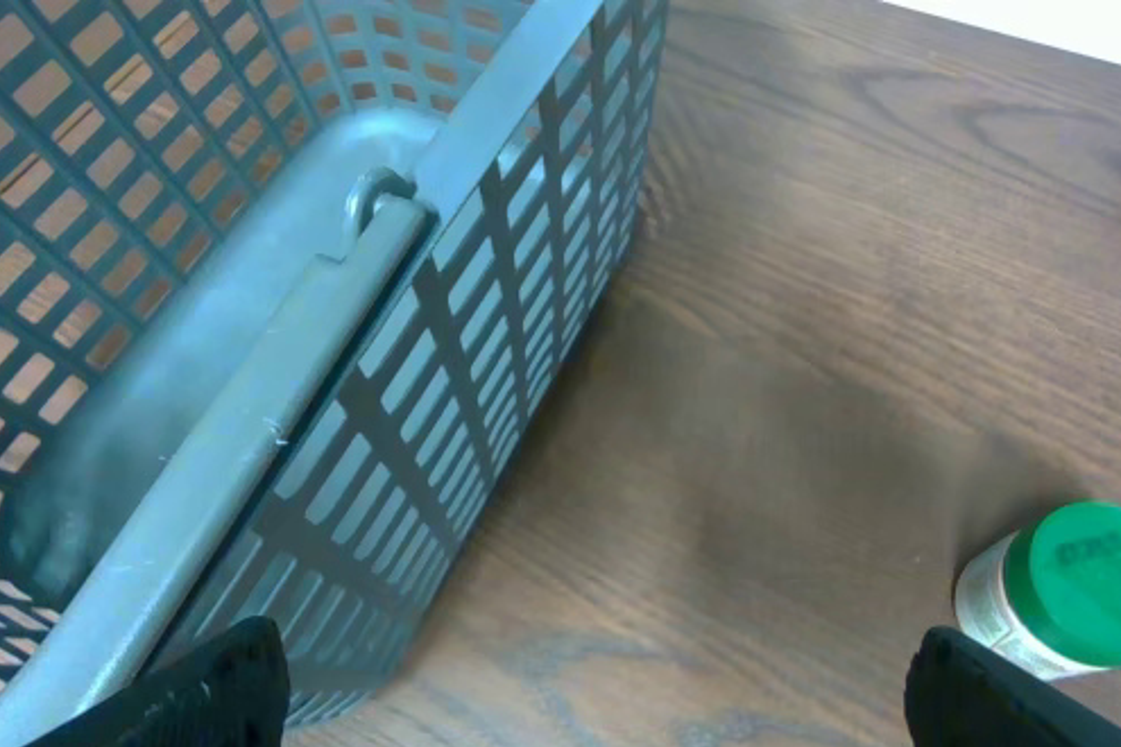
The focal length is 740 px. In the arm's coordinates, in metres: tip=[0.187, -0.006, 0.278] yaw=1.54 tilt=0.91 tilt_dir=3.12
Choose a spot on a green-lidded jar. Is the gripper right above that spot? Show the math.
Green-lidded jar: pixel (1074, 596)
Spot straight below the gripper: (603, 741)
Offset right in the picture ≈ 0.192 m
Offset up in the picture ≈ 0.051 m
Picture right, in the arm's axes = (cos(yaw), sin(yaw)) = (cos(1.54), sin(1.54)) = (0.031, 1.000)
Picture up, in the arm's axes = (-sin(yaw), cos(yaw)) = (-1.000, 0.031)
Move = offset right × picture right + offset up × picture up = 0.192 × (0.031, 1.000) + 0.051 × (-1.000, 0.031) = (-0.045, 0.194) m
New position = tip + move = (0.187, -0.006) + (-0.045, 0.194) = (0.142, 0.188) m
Length of the move = √((-0.045)² + 0.194²) = 0.199 m
Lined up (within 0.02 m)? 0.199 ≥ 0.02, so no
